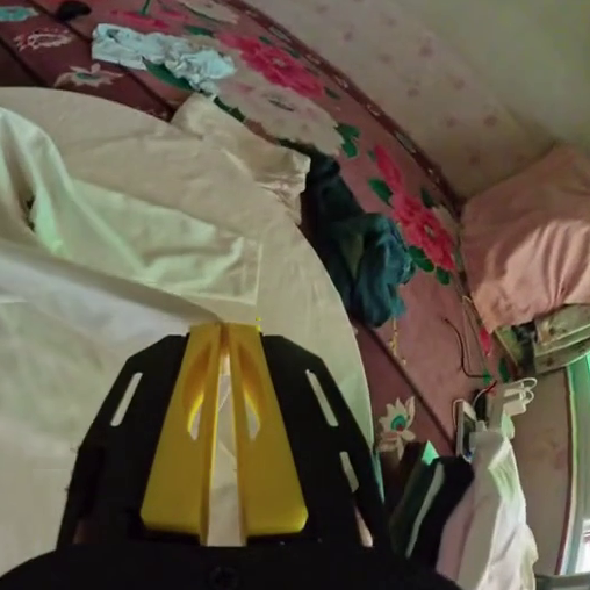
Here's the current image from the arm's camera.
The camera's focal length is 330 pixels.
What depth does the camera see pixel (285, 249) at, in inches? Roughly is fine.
approximately 20 inches
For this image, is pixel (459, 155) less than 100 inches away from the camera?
yep
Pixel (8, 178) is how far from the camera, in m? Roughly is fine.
approximately 0.25 meters
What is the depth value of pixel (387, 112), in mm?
approximately 1780 millimeters
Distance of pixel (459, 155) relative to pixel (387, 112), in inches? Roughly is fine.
approximately 19 inches
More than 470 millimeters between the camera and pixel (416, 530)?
nope
